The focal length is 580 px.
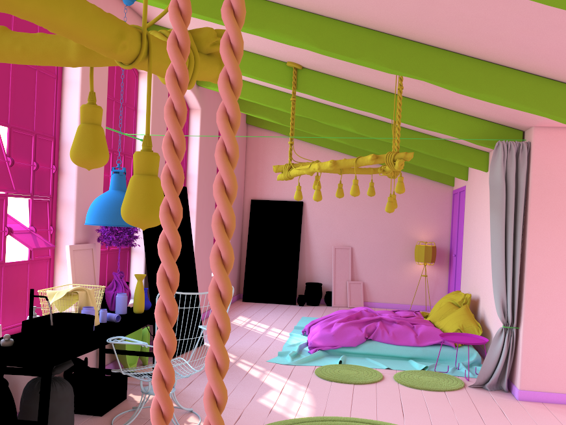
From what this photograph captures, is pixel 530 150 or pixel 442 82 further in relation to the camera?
pixel 530 150

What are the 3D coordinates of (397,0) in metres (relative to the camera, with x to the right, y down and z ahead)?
(0.78, -1.44, 3.93)

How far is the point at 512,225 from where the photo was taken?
614 centimetres

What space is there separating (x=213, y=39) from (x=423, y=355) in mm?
6780

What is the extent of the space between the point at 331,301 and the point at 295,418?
693 centimetres

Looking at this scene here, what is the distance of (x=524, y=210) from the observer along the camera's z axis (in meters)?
6.23

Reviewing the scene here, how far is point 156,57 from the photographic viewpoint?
1359 millimetres

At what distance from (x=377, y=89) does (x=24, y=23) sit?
3.69m

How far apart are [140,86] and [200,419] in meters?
4.28

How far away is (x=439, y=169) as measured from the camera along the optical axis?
10266 mm

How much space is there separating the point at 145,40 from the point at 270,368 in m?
6.08

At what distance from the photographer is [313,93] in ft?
22.3

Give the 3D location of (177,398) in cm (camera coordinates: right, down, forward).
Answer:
(-104, 184, 567)

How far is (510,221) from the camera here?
20.2ft

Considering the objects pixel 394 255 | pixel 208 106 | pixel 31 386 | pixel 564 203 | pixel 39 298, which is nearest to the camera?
pixel 31 386

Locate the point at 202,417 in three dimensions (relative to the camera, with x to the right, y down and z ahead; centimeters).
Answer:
(-73, 185, 517)

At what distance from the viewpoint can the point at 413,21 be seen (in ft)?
13.8

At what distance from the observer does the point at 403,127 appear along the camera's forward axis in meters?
8.57

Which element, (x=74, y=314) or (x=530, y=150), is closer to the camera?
(x=74, y=314)

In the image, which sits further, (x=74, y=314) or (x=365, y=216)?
(x=365, y=216)

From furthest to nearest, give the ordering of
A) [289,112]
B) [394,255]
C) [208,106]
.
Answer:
[394,255] → [208,106] → [289,112]

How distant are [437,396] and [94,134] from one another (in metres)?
5.45

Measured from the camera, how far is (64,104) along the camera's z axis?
5652mm
